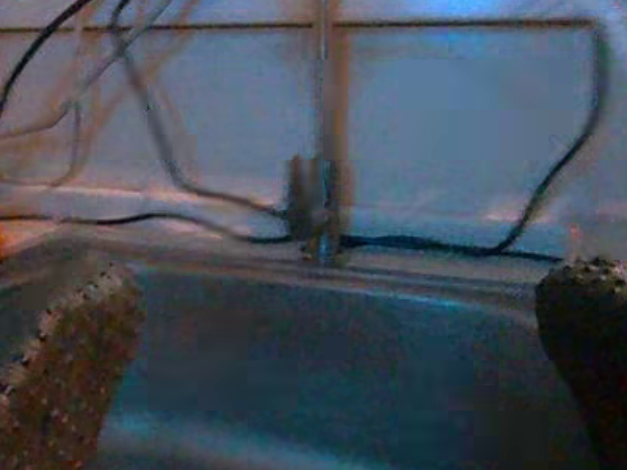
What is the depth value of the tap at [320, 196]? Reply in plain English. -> Close to 51.9 cm.
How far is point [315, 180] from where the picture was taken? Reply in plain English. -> Point [315, 180] sits about 51.6 cm away.
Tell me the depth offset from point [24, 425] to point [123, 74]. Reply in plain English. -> Point [123, 74] sits 53.5 cm further back.
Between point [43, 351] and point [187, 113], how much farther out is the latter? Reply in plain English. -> 52.1 cm, approximately.
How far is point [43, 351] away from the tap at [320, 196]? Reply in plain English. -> Just about 45.5 cm.
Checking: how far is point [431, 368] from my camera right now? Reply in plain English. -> 48.1 cm or so.
